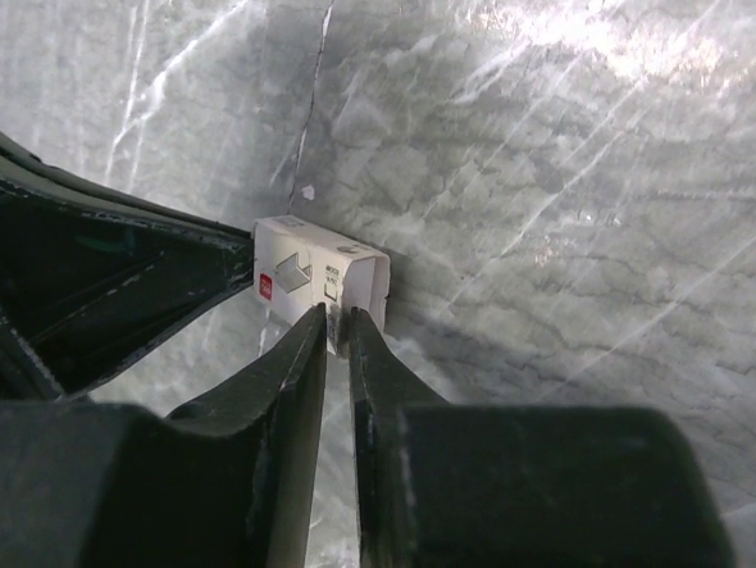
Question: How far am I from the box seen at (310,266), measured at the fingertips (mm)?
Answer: 19 mm

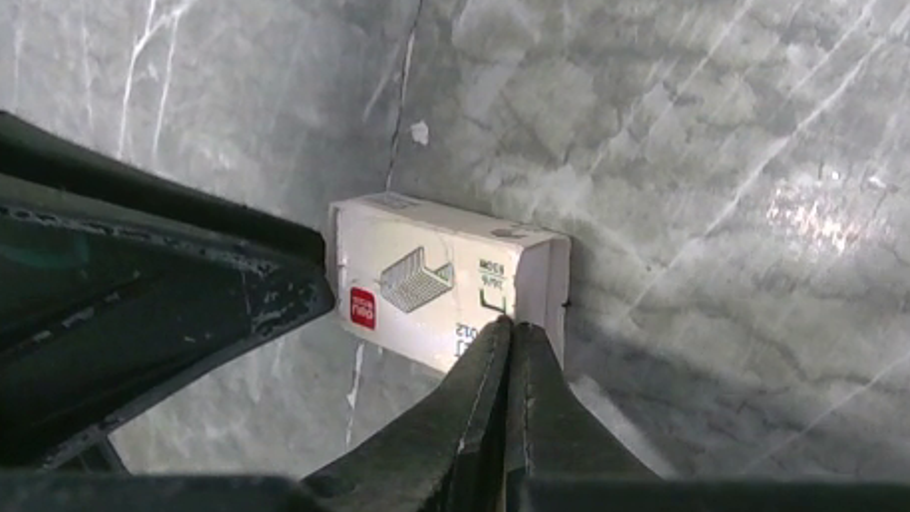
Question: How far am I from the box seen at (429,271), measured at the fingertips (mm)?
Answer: 23 mm

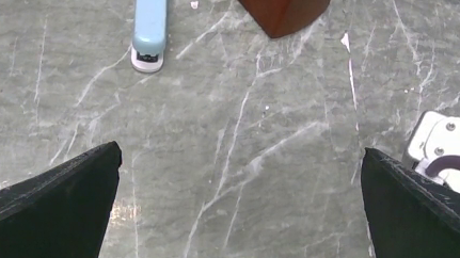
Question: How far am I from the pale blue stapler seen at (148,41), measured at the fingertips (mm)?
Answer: 241 mm

